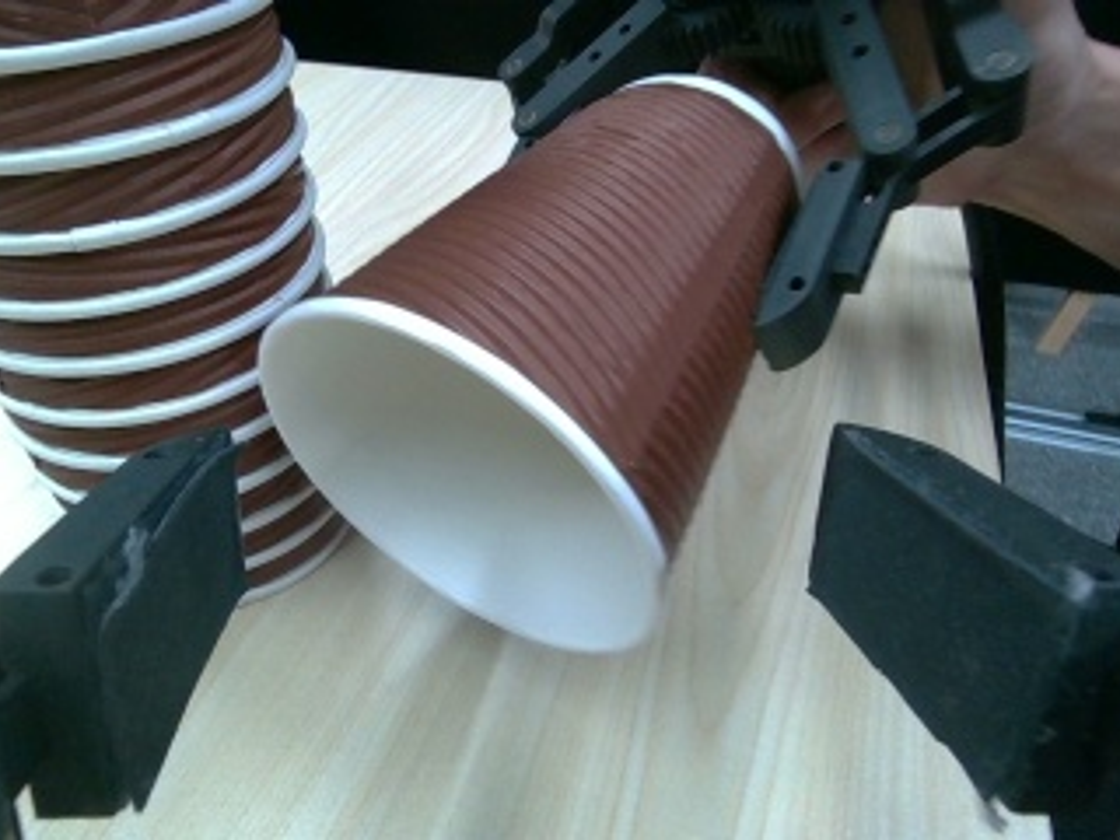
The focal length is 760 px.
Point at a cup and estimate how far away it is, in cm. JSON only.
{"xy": [502, 379], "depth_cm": 10.1}
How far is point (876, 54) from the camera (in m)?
0.155
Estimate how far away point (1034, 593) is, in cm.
6.2
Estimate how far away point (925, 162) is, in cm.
15.0
